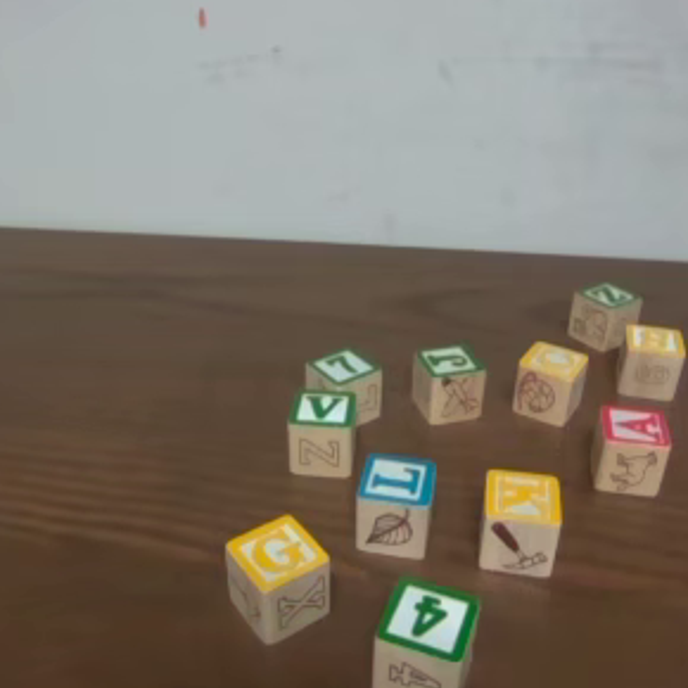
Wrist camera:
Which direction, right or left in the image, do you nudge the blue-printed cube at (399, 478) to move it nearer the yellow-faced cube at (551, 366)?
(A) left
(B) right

(B) right

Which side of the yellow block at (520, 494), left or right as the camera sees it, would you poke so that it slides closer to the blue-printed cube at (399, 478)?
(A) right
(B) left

(A) right

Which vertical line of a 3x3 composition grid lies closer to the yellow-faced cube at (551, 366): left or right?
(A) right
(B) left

(A) right

